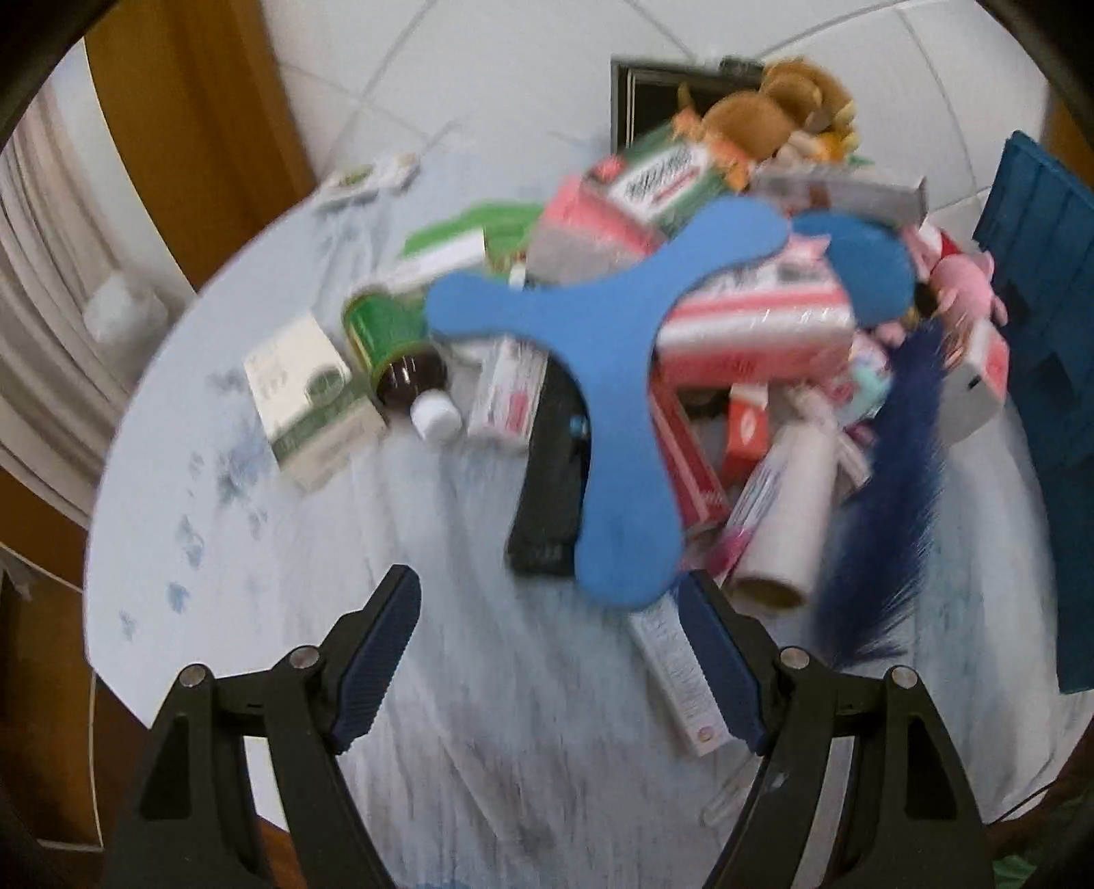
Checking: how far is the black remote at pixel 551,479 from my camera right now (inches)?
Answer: 8.7 inches from the camera.
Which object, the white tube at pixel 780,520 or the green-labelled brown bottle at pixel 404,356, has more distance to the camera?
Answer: I think the green-labelled brown bottle.
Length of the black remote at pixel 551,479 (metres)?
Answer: 0.115 metres or so.
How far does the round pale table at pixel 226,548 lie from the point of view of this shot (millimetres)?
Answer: 239 millimetres, roughly.
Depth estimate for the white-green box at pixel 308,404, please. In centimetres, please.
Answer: Somewhere near 24.8 centimetres.
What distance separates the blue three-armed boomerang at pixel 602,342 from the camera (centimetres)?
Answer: Close to 22.3 centimetres.
